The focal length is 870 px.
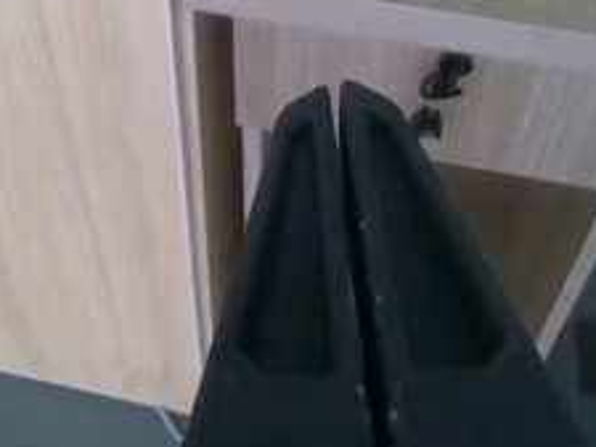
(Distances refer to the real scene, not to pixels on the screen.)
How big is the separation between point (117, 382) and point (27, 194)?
12.90 inches

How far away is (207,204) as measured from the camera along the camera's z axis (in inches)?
28.84

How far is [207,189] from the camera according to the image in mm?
716

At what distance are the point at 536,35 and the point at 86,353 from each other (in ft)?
2.029

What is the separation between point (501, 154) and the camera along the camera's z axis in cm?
62.2

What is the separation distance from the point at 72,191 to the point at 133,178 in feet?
0.203

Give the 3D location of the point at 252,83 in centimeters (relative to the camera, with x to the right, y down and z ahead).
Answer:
(-3.1, -9.8, 60.9)

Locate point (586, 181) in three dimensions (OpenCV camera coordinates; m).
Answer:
(0.207, -0.030, 0.633)

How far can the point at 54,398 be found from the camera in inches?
41.61

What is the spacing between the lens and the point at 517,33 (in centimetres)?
52.1

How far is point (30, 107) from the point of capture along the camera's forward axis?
25.33 inches

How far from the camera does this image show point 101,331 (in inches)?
35.49

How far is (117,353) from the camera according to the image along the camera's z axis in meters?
0.932

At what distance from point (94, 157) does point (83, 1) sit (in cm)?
15.7

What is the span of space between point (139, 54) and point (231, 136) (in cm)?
14.6

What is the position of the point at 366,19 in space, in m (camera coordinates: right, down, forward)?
(0.043, -0.125, 0.529)

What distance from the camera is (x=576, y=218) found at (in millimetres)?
734
